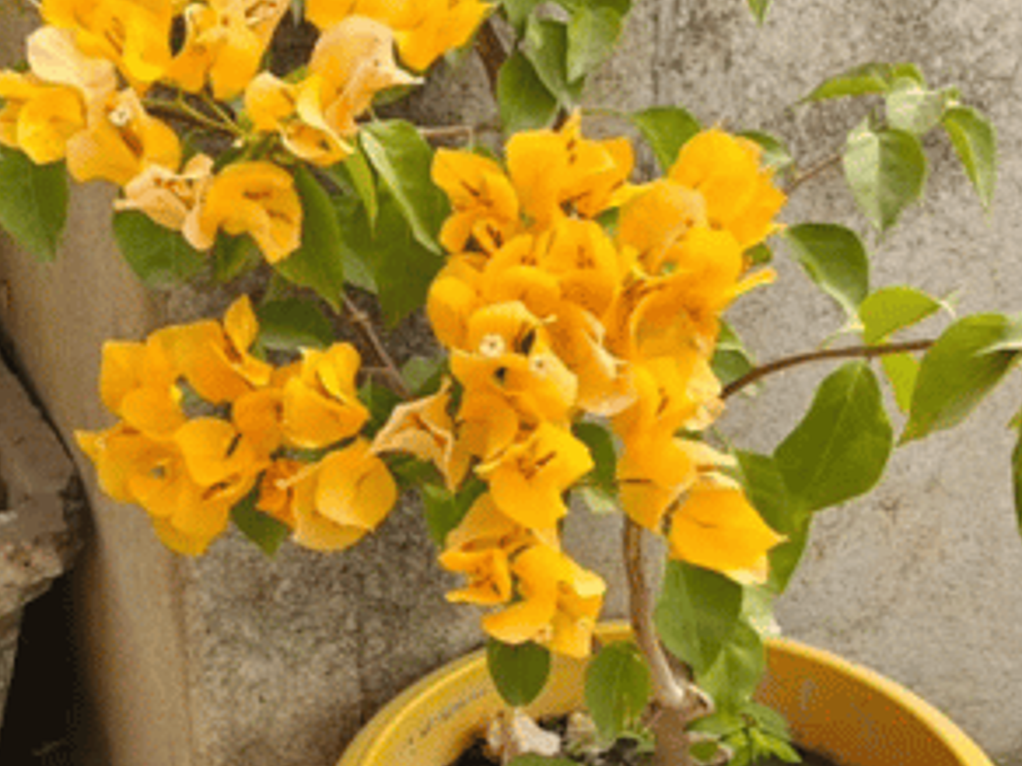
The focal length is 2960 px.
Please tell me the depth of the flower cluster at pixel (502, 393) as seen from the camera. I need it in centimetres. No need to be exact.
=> 99 centimetres
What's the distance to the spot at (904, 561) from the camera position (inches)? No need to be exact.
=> 62 inches
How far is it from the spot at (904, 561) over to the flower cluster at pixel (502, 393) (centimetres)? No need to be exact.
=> 63 centimetres
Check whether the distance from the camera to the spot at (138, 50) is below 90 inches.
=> yep
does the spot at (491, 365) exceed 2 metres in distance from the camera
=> nope
